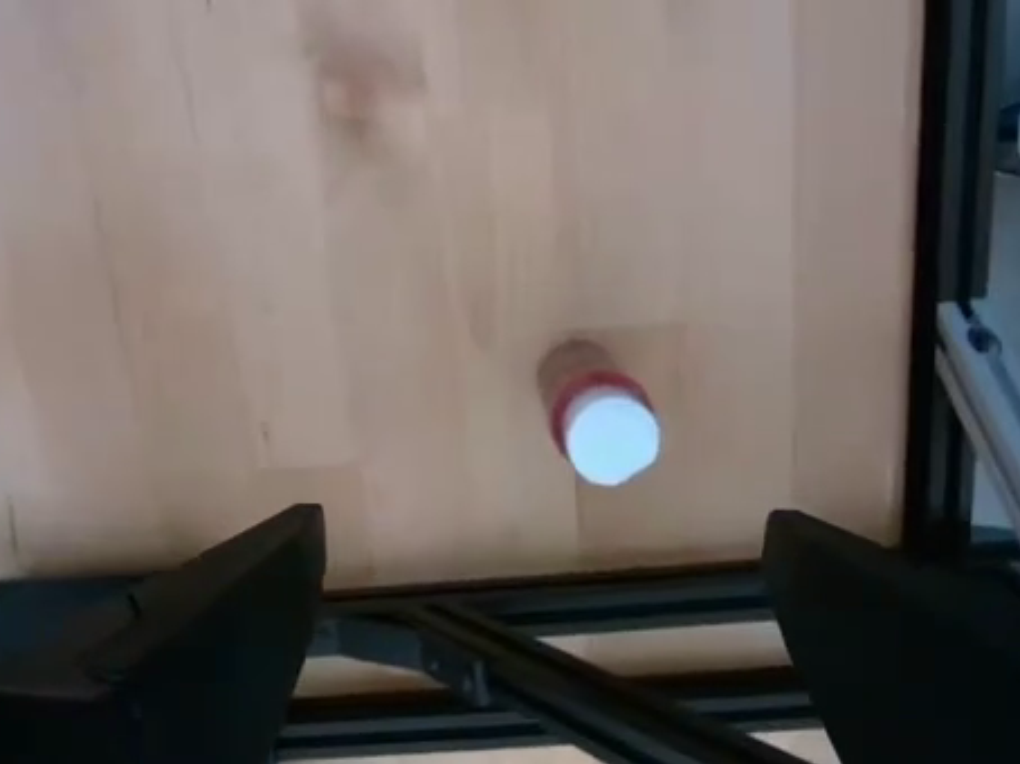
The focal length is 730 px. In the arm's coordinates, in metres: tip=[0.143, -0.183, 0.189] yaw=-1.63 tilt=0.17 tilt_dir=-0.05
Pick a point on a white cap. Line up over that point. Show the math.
White cap: at (600, 421)
Going straight down, the gripper lands at: (500, 371)
Offset right in the picture ≈ 0.026 m
Offset up in the picture ≈ -0.002 m
Picture right, in the arm's axes = (cos(yaw), sin(yaw)) = (cos(-1.63), sin(-1.63)) = (-0.059, -0.998)
Picture up, in the arm's axes = (-sin(yaw), cos(yaw)) = (0.998, -0.059)
Move = offset right × picture right + offset up × picture up = 0.026 × (-0.059, -0.998) + (-0.002) × (0.998, -0.059) = (-0.004, -0.026) m
Target = tip + move = (0.143, -0.183) + (-0.004, -0.026) = (0.139, -0.209) m
Length of the move = √((-0.004)² + (-0.026)²) = 0.026 m
Already lined up (within 0.02 m)? 0.026 ≥ 0.02, so no
